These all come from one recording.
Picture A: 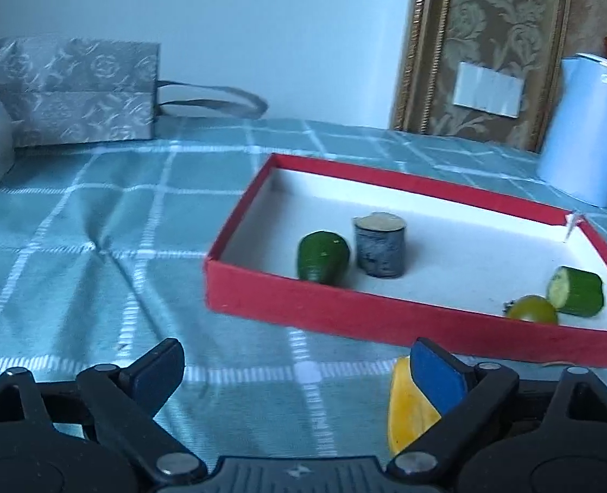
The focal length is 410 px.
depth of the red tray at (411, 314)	20.1 centimeters
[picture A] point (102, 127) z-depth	41.1 centimeters
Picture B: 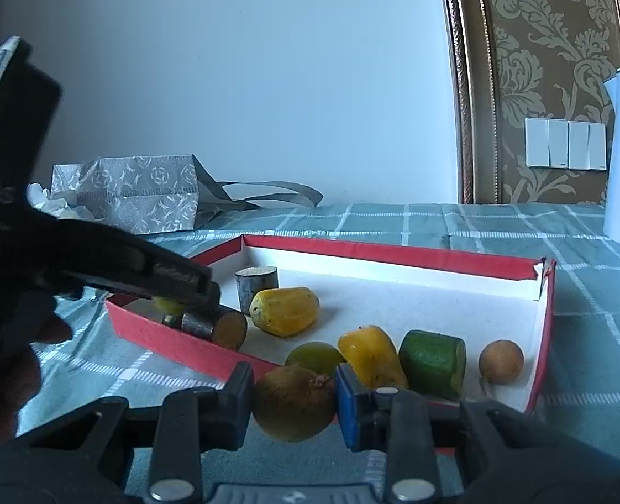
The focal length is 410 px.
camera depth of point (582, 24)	56.2 centimeters
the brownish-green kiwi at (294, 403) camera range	12.0 centimeters
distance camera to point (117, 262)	14.7 centimeters
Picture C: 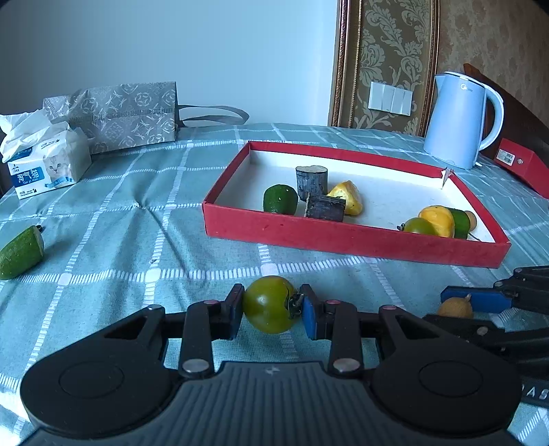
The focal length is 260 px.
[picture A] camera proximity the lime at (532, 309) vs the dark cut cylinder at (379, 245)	the lime
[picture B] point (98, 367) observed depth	27.7 centimeters
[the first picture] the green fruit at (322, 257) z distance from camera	23.3 centimeters
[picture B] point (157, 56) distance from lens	82.4 centimeters
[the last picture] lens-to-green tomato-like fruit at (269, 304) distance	13.0 centimeters
